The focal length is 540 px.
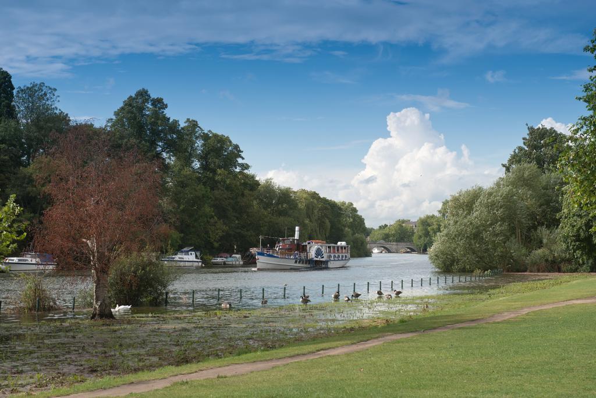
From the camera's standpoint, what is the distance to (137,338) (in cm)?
2255

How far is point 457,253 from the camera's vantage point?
7444 centimetres

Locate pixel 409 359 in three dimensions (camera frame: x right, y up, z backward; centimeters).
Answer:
(295, -423, -1434)

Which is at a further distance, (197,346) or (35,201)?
(35,201)

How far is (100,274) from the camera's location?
2845 cm

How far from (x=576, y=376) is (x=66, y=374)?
13.4m

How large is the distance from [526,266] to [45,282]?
58.0 m

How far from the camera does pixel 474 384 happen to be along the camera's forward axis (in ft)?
36.8

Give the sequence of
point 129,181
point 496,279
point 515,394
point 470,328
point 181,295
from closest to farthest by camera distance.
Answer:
point 515,394 → point 470,328 → point 129,181 → point 181,295 → point 496,279

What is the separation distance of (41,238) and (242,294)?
21028 millimetres

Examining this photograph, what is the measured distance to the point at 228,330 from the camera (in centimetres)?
2523

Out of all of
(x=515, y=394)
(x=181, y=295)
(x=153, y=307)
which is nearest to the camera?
(x=515, y=394)

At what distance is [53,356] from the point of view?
61.4 ft

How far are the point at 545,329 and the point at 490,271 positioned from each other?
54.8 meters

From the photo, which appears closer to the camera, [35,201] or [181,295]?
[181,295]

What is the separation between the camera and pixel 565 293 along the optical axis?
32.8 m

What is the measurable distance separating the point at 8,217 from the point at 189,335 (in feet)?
29.1

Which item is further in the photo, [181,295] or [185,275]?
[185,275]

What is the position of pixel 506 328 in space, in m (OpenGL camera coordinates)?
(7.34, -4.57, -19.08)

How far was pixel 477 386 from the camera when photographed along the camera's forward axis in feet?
36.2

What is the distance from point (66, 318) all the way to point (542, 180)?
69719 millimetres

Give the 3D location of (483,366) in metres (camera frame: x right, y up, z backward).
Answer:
(4.40, -3.97, -12.84)

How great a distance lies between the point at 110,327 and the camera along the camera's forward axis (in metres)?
25.9
